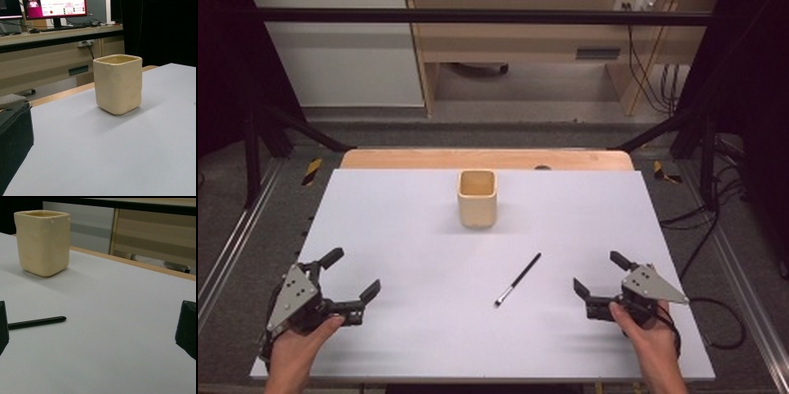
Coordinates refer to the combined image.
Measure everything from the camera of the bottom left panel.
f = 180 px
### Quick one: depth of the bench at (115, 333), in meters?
0.221 meters.

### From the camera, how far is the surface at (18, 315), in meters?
0.227 meters.

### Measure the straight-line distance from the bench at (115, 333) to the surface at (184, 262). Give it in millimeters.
1324 millimeters.

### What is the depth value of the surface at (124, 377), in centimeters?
16.9 centimeters.

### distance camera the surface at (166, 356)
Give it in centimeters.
20.0 centimeters.

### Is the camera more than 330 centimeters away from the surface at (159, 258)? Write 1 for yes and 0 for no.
0

